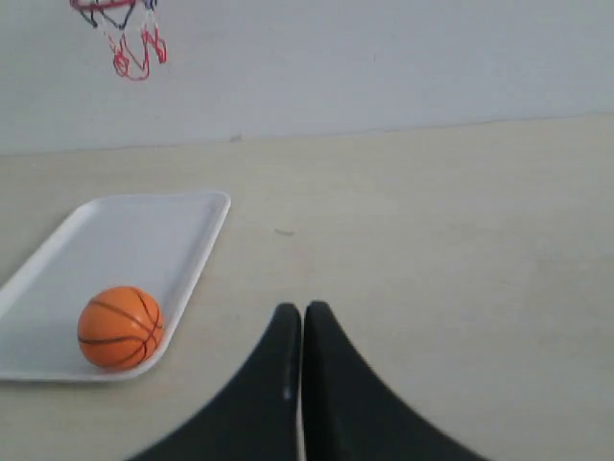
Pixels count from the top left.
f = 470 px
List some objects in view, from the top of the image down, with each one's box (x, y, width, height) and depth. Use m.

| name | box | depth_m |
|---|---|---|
| toy basketball hoop | [69, 0, 98, 81] | 0.635 |
| white tray | [0, 192, 230, 189] | 0.507 |
| orange basketball | [78, 286, 85, 85] | 0.341 |

